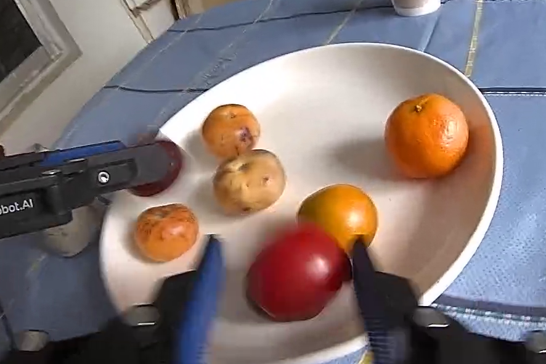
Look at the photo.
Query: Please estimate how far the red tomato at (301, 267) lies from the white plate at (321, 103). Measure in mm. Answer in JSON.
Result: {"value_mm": 173}
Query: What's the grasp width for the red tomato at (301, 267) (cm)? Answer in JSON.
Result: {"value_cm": 3.6}
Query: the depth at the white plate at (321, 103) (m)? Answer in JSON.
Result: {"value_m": 0.300}
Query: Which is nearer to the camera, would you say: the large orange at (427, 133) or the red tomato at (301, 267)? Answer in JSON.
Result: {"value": "red tomato"}
